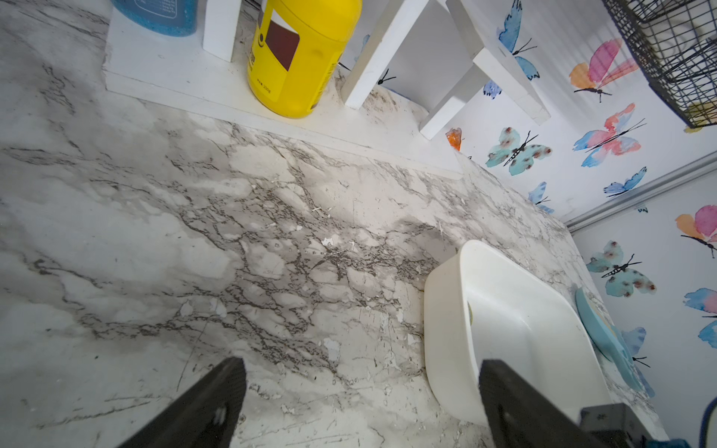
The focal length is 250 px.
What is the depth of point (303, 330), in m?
0.195
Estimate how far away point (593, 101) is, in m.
0.482
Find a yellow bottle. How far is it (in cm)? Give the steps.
Location: (304, 30)
Edges: (253, 41), (337, 61)
Span in the image = √((337 - 253)² + (61 - 41)²) = 86 px
True span ≈ 7.2 cm
Depth = focal length · true span / span in the image = 250 · 7.2 / 86 = 20.9 cm
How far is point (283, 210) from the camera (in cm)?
23.0
